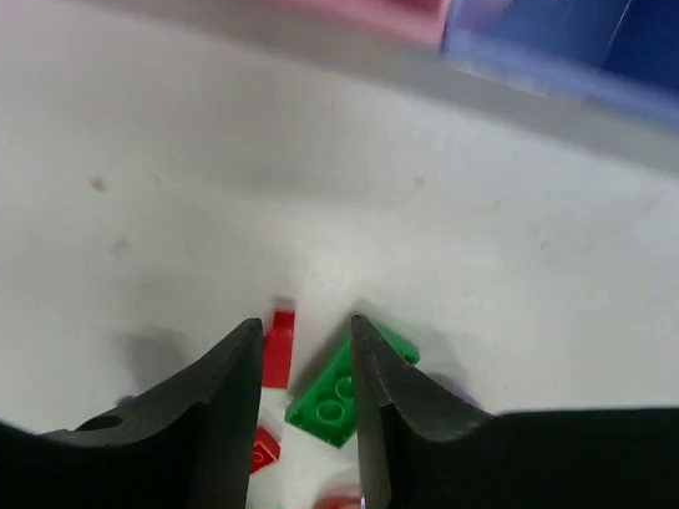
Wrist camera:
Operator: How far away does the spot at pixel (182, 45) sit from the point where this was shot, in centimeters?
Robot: About 18 centimeters
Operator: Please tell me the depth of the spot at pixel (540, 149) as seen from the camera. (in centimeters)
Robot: About 19 centimeters
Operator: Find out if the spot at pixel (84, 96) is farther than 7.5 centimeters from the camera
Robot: Yes
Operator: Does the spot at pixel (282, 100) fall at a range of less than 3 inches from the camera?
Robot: No
